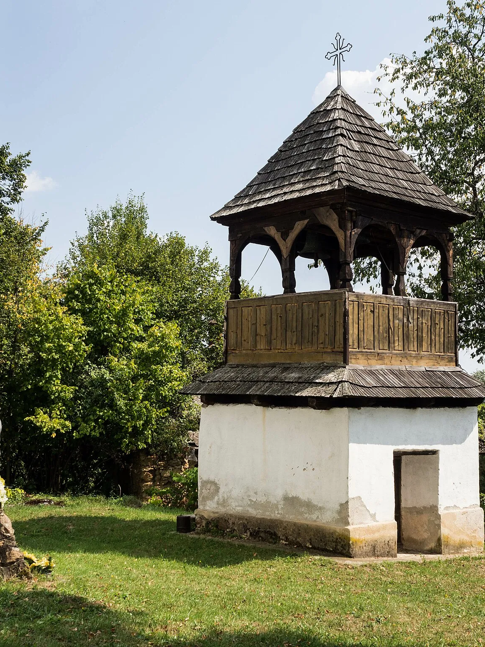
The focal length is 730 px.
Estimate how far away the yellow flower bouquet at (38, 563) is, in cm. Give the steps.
Edges: (24, 559), (55, 564)
Real span ≈ 33.6 cm
Apparent span = √((55 − 24)² + (564 − 559)²) = 31 px
Depth = focal length × real span ÷ apparent span = 730 × 33.6 ÷ 31 = 791.2 cm
